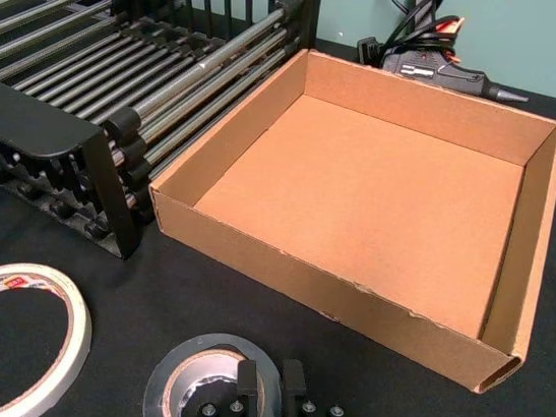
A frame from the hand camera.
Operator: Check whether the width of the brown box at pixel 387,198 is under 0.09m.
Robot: nope
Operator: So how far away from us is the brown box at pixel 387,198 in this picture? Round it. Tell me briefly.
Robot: About 0.28m from the camera.
